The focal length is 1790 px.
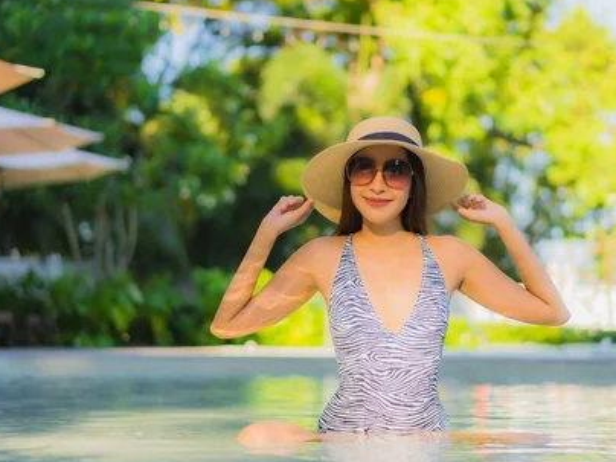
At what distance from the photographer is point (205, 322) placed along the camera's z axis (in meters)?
22.7

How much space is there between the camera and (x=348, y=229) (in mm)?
6370

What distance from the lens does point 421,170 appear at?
245 inches

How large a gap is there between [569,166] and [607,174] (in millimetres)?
921

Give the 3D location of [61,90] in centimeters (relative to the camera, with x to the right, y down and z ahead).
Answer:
(-319, -182, 2329)

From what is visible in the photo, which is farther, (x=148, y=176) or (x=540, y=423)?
(x=148, y=176)

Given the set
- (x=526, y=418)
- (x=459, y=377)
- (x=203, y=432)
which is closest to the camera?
(x=203, y=432)

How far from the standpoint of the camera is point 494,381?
15.2m

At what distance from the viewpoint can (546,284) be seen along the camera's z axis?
20.1 feet

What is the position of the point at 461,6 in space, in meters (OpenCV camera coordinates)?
(2.62, -3.83, 30.61)

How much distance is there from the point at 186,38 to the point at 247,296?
28157 millimetres

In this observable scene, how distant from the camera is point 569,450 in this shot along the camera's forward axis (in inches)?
272

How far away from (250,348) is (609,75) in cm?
1491

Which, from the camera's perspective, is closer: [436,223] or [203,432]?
[203,432]

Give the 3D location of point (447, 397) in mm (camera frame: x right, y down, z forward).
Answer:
(958, 1141, 12282)

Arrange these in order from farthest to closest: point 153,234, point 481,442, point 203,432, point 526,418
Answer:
point 153,234
point 526,418
point 203,432
point 481,442

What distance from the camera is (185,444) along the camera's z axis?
7173mm

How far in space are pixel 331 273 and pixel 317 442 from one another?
1.96 ft

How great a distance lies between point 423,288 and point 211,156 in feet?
57.7

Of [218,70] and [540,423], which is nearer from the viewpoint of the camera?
[540,423]

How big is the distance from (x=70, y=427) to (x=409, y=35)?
22421mm

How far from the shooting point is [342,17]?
32863 mm

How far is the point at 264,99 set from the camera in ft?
102
